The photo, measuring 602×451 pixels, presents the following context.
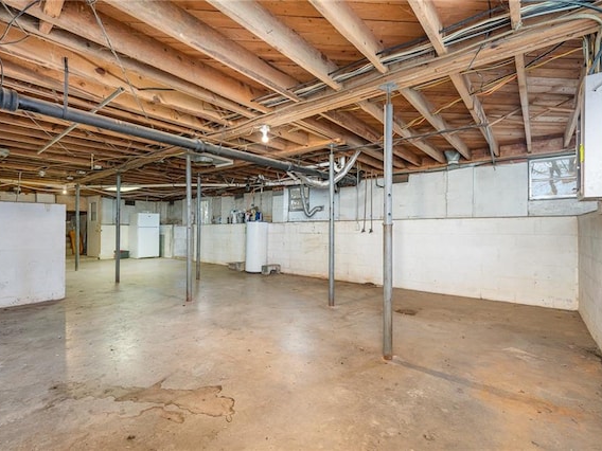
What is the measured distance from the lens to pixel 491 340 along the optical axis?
9.89ft

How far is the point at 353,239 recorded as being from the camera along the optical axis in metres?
6.17

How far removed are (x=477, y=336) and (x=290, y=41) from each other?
3.11 meters

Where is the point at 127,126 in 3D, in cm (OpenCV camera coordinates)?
(-160, -91, 280)

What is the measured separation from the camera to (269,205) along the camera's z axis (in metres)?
8.47

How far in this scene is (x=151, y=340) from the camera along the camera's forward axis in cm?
281

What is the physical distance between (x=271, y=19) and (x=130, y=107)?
5.90 feet

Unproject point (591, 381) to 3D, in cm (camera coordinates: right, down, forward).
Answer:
(198, 107, 220)

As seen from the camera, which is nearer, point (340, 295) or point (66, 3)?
point (66, 3)

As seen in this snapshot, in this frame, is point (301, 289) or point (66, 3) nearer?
point (66, 3)

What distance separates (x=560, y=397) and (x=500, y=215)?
3.55 meters

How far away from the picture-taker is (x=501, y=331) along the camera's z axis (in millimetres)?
3275

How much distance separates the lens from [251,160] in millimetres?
4095

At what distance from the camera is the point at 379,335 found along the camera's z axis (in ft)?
10.1

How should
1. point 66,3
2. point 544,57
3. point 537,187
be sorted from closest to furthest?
point 66,3, point 544,57, point 537,187

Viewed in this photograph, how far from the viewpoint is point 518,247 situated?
4509 millimetres

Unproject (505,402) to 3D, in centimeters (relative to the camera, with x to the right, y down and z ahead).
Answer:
(123, 107, 193)

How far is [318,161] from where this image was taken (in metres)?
5.70

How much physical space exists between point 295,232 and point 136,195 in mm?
5961

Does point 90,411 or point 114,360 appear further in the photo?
point 114,360

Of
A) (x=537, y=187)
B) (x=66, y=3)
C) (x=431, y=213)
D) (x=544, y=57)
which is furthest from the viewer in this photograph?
(x=431, y=213)

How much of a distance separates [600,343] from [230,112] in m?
3.99

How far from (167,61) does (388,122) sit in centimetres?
176
